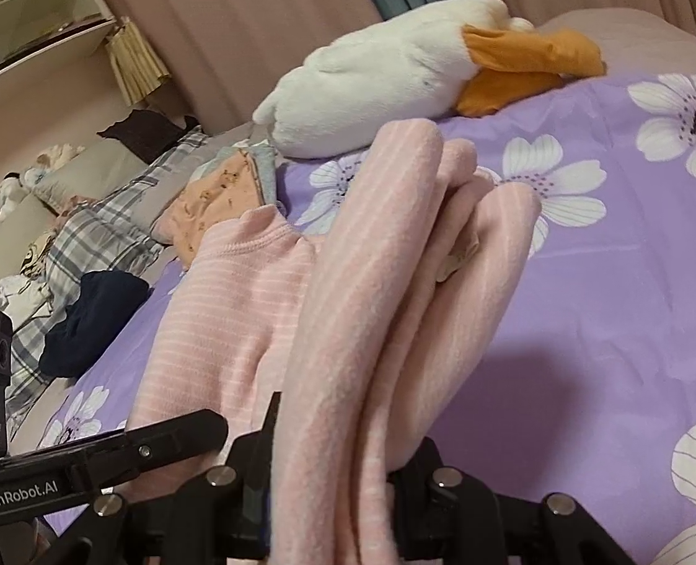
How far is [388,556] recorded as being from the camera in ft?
0.212

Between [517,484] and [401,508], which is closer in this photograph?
[401,508]

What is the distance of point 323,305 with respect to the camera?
7.7cm

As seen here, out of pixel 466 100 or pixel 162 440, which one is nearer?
pixel 162 440

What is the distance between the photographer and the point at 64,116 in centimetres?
119.8

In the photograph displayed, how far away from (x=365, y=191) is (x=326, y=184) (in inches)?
23.69

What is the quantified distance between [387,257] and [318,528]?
56 millimetres

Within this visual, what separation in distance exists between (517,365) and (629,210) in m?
0.216

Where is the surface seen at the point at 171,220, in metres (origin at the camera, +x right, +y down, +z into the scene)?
(-0.379, -0.140, 0.757)

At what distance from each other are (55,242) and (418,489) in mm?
1173

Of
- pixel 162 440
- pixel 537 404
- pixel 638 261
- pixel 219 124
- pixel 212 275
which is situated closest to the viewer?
pixel 162 440

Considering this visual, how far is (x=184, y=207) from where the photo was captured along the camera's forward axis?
0.737 metres

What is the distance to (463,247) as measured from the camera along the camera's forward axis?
0.321 feet

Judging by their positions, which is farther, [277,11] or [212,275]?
[277,11]

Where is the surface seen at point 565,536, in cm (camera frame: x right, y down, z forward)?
(4.3, 4.8, 5.2)

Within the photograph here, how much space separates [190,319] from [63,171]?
1440 mm

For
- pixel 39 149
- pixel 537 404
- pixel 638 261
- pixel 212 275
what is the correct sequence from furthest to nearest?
pixel 39 149
pixel 638 261
pixel 537 404
pixel 212 275

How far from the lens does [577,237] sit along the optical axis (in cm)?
31.1

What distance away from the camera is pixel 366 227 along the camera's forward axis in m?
0.080

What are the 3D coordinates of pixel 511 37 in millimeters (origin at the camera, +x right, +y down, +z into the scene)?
(230, -348, 419)

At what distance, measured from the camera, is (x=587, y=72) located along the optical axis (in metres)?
0.459

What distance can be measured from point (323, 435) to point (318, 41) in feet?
4.644

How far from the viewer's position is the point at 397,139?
0.089 m
